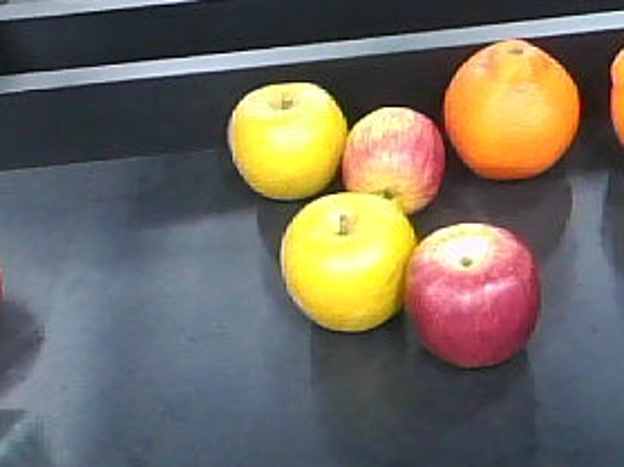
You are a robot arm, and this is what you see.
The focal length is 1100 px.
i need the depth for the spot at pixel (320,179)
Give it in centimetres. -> Around 73.8 centimetres.
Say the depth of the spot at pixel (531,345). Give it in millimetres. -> Around 631 millimetres.
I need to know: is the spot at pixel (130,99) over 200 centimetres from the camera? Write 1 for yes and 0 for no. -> 0
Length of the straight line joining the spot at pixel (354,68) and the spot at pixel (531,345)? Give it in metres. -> Around 0.254 metres.
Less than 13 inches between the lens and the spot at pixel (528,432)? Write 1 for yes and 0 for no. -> 0
